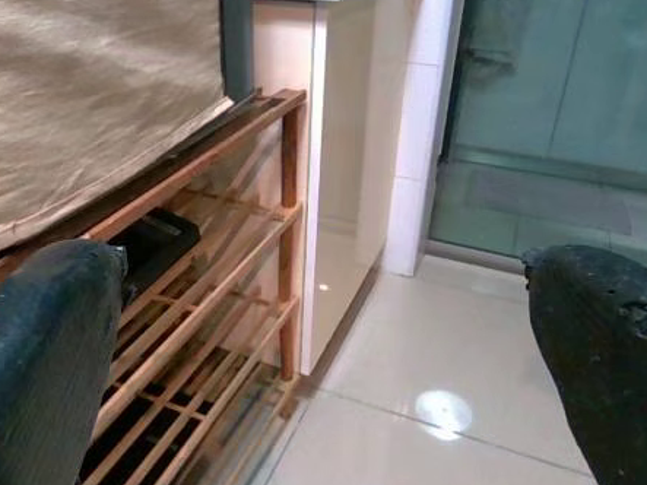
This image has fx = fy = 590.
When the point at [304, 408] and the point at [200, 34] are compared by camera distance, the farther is the point at [304, 408].
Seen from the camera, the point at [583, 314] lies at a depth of 8.4 centimetres.
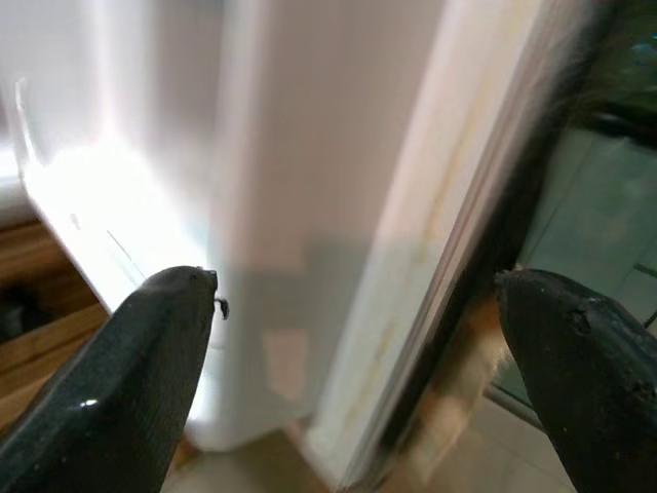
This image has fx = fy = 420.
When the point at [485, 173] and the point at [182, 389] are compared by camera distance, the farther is the point at [485, 173].
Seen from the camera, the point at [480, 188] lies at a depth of 14.1 centimetres.
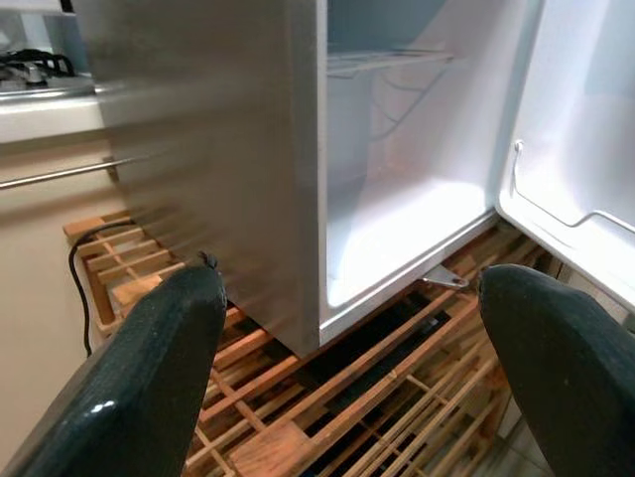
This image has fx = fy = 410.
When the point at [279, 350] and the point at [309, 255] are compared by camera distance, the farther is the point at [279, 350].
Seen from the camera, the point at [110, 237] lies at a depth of 56.2 centimetres.
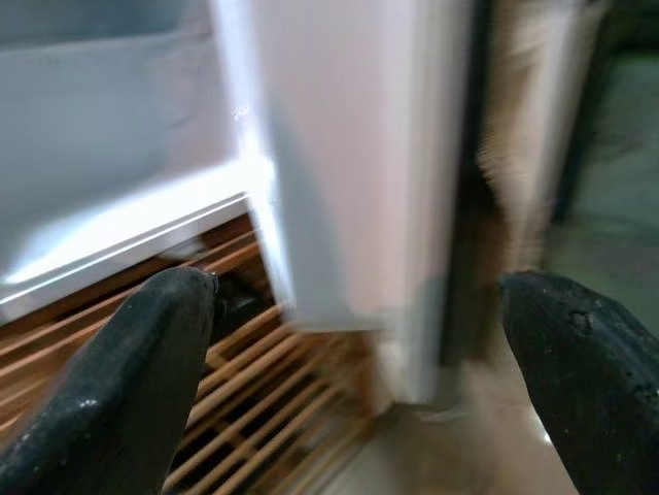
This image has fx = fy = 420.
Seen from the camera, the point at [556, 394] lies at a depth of 7.9 centimetres.
